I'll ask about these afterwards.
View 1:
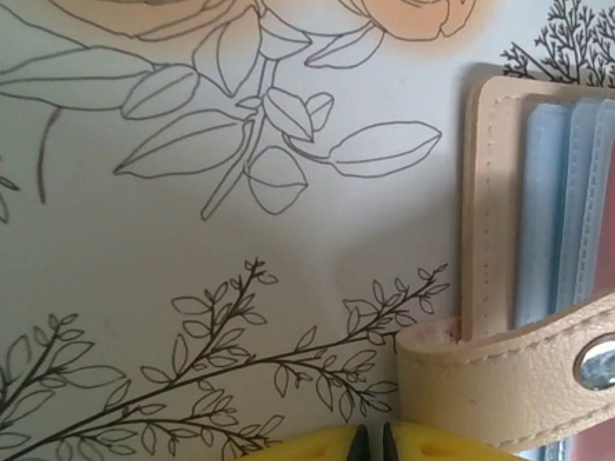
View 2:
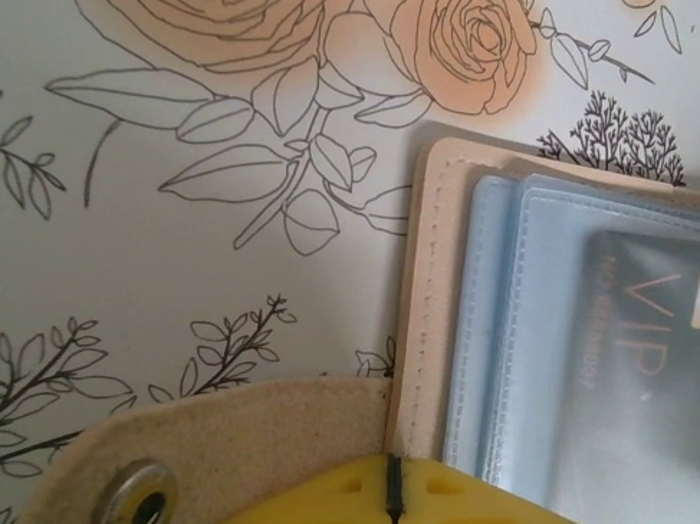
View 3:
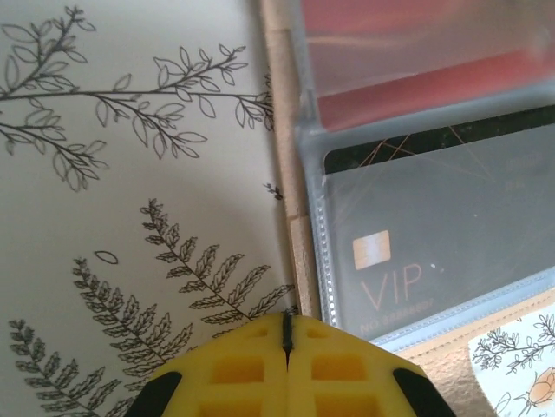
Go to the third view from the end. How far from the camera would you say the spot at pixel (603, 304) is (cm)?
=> 7.2 centimeters
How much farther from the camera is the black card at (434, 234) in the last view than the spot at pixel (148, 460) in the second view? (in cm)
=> 2.9 centimeters
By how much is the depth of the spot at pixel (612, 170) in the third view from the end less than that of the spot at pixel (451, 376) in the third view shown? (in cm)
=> 3.2 centimeters
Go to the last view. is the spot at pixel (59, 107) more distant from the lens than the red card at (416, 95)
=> no
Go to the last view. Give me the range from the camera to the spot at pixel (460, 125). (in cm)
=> 10.2 centimeters
